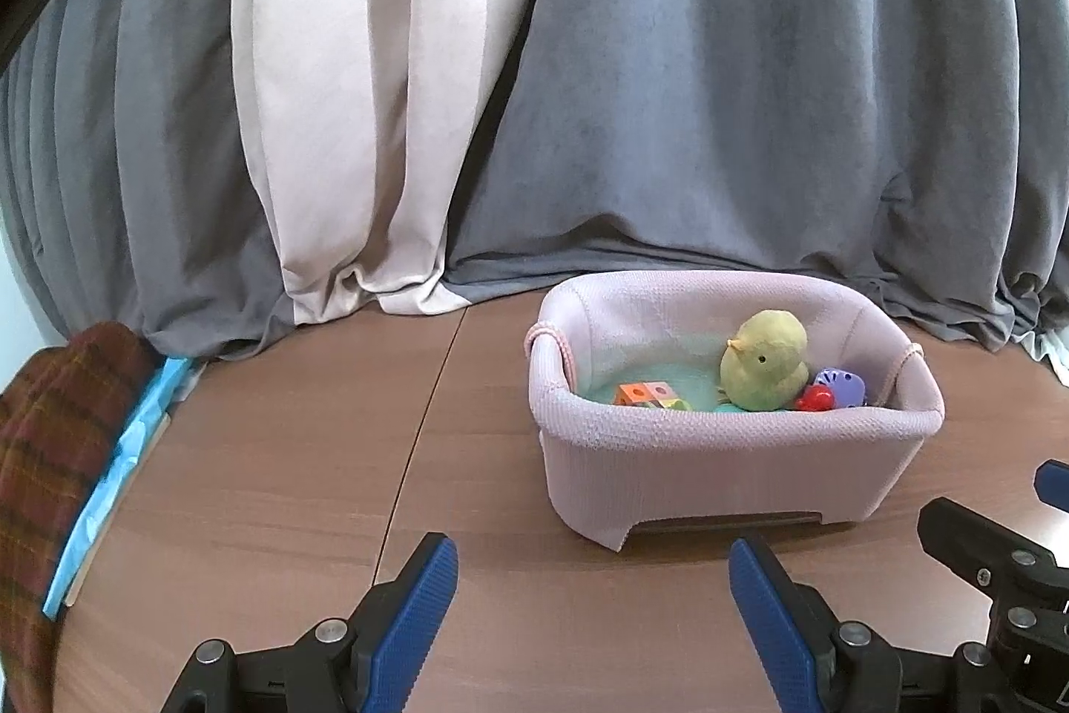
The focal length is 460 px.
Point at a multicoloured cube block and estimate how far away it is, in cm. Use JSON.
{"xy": [654, 395], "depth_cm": 31.0}
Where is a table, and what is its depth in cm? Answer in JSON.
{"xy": [294, 468], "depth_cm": 32.3}
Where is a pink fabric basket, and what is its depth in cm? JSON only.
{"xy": [710, 468], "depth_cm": 21.0}
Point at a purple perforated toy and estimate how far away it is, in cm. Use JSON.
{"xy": [843, 386], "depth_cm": 27.2}
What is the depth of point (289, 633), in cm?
22.0
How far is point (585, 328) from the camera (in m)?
0.285
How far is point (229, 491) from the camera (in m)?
0.302
